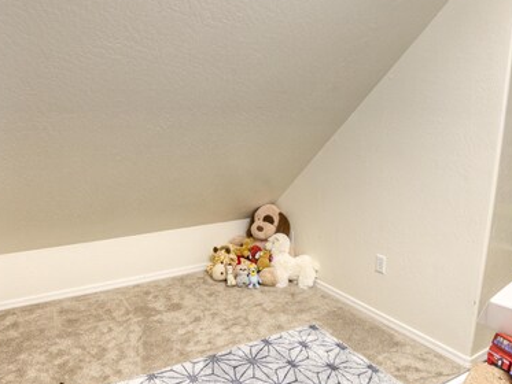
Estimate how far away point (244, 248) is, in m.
3.260
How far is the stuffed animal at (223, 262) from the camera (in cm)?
315.4
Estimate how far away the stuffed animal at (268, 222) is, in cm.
325.8
